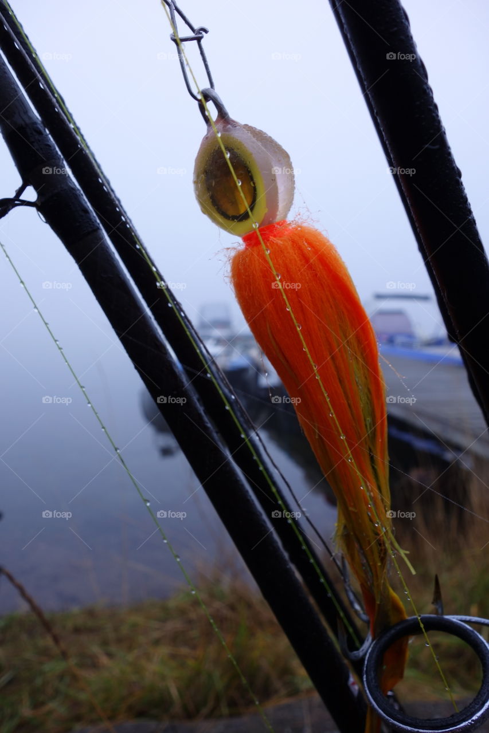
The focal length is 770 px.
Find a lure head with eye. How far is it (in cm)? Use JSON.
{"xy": [251, 176], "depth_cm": 16.8}
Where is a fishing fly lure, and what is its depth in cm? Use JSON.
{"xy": [313, 349], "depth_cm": 18.2}
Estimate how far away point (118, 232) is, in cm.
18.9
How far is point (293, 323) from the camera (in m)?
0.18
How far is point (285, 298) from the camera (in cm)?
17.9
